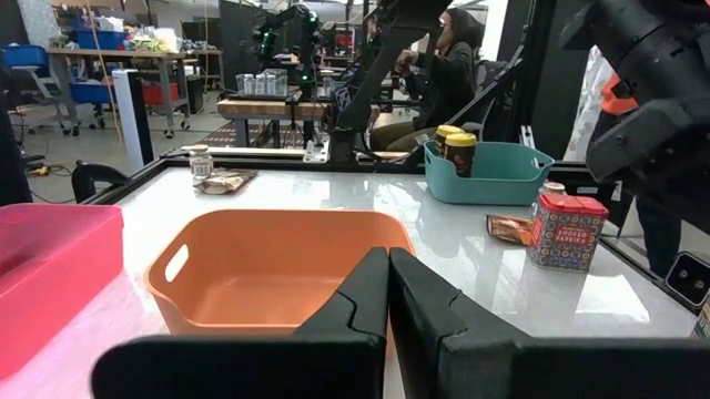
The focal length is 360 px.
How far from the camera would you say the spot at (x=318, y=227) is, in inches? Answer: 14.7 in
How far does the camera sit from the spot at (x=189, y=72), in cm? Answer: 478.3 cm
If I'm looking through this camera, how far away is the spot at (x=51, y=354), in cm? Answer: 29.0 cm
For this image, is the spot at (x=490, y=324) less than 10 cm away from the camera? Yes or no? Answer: yes
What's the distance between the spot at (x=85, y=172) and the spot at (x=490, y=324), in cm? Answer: 71.4 cm
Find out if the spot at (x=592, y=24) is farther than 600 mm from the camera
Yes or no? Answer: no
